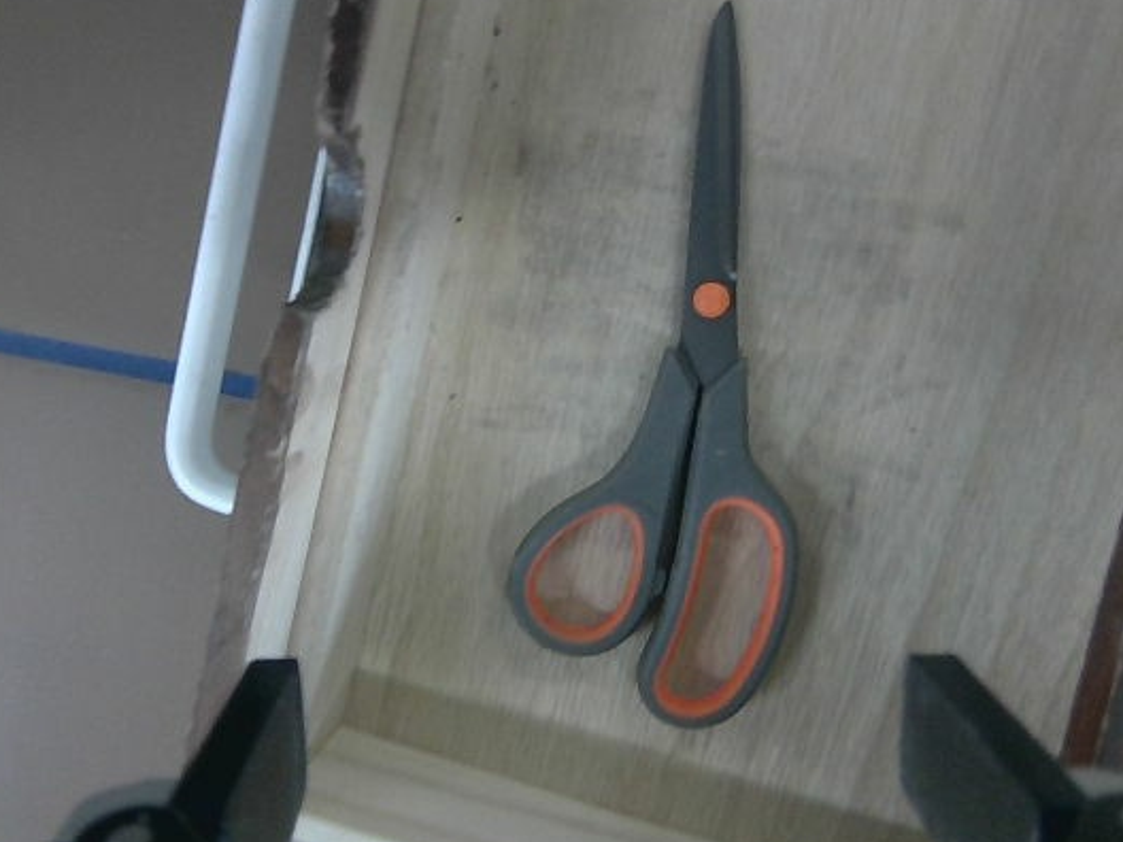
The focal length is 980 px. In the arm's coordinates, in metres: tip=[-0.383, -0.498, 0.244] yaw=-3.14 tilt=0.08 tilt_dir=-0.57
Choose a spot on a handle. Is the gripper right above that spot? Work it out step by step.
Handle: at (711, 647)
Spot straight below the gripper: (595, 579)
Gap right in the image ≈ 0.032 m
Gap up in the image ≈ -0.018 m
Image right, in the arm's axes = (cos(yaw), sin(yaw)) = (cos(-3.14), sin(-3.14)) = (-1.000, -0.002)
Image up, in the arm's axes = (-sin(yaw), cos(yaw)) = (0.002, -1.000)
Move = gap right × image right + gap up × image up = 0.032 × (-1.000, -0.002) + (-0.018) × (0.002, -1.000) = (-0.032, 0.018) m
New position = tip + move = (-0.383, -0.498) + (-0.032, 0.018) = (-0.415, -0.480) m
Distance to move = √((-0.032)² + 0.018²) = 0.037 m
Lined up (within 0.02 m)? 0.037 ≥ 0.02, so no
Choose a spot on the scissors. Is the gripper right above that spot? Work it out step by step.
Scissors: at (681, 532)
Spot straight below the gripper: (595, 579)
Gap right in the image ≈ 0.023 m
Gap up in the image ≈ 0.014 m
Image right, in the arm's axes = (cos(yaw), sin(yaw)) = (cos(-3.14), sin(-3.14)) = (-1.000, -0.002)
Image up, in the arm's axes = (-sin(yaw), cos(yaw)) = (0.002, -1.000)
Move = gap right × image right + gap up × image up = 0.023 × (-1.000, -0.002) + 0.014 × (0.002, -1.000) = (-0.023, -0.014) m
New position = tip + move = (-0.383, -0.498) + (-0.023, -0.014) = (-0.406, -0.512) m
Distance to move = √((-0.023)² + (-0.014)²) = 0.027 m
Lined up (within 0.02 m)? 0.027 ≥ 0.02, so no
